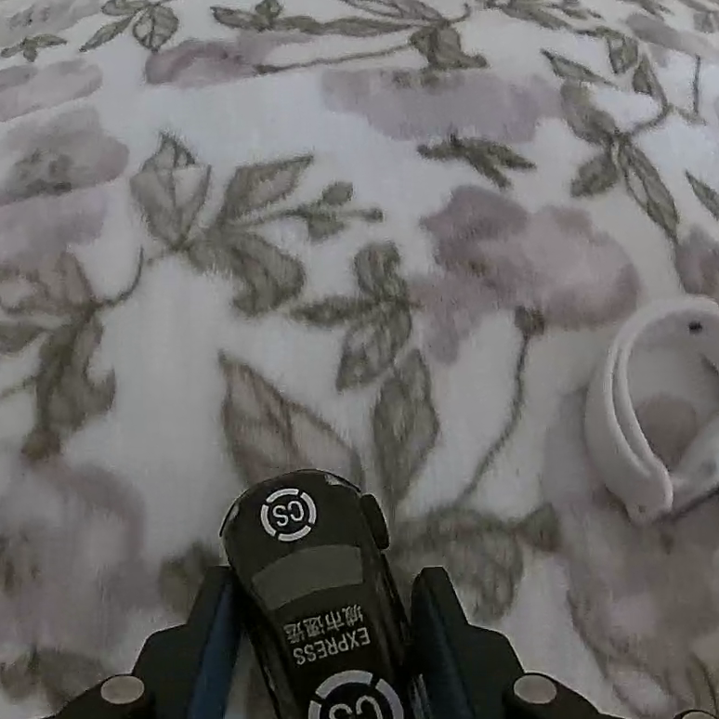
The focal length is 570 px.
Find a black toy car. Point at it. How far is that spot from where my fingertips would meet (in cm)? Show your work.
Where the fingertips would meet: at (320, 586), depth ≈ 13.1 cm
Black toy car: at (305, 543), depth ≈ 10.7 cm
Ahead = object depth - fingertip depth = 10.7 - 13.1 = -2.4 cm
Right of the fingertips ≈ -0.3 cm
Down from the fingertips ≈ -1.5 cm
Total distance = √(ahead² + right² + down²) = √((-2.4)² + (-0.3)² + (-1.5)²) = 2.8 cm
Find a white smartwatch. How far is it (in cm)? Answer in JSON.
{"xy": [650, 489], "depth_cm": 11.6}
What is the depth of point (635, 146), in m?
0.17
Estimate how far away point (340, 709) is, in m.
0.10
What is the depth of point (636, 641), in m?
0.12
